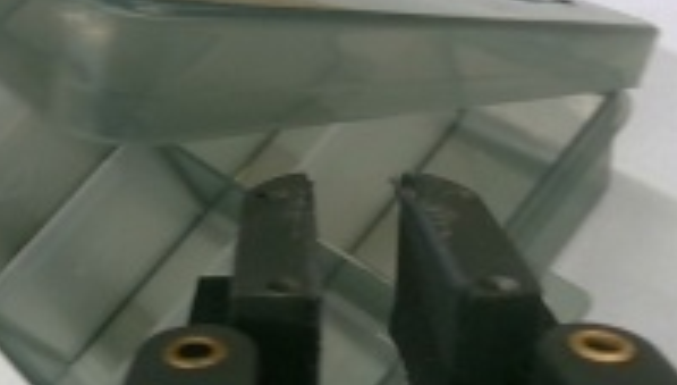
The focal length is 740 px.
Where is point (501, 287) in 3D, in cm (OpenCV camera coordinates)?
(1.8, 1.1, 8.2)

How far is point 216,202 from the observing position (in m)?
0.22

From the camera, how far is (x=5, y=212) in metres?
0.23

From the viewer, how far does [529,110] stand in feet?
0.68

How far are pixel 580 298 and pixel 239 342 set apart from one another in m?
0.09

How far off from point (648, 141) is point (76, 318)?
0.16m

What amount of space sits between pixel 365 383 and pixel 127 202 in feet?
0.26

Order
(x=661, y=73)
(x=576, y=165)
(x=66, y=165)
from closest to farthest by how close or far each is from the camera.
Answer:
(x=576, y=165) → (x=661, y=73) → (x=66, y=165)

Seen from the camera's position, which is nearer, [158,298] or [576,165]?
[576,165]

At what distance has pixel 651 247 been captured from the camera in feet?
0.60

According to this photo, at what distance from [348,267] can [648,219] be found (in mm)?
75

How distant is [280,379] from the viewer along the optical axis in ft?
0.27

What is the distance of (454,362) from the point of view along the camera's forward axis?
0.273ft

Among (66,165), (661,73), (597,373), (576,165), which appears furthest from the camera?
(66,165)

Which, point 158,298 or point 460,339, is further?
point 158,298

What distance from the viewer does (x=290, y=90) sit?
0.290 feet

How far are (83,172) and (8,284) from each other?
0.07 meters

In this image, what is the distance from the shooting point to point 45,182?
0.769 ft

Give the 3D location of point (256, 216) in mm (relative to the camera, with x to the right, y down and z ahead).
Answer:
(-11, 3, 99)

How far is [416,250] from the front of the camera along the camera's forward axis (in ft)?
0.33

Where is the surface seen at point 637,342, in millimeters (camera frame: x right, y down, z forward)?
(31, 16, 78)

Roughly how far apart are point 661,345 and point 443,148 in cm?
7.8

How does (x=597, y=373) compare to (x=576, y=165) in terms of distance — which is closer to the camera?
(x=597, y=373)
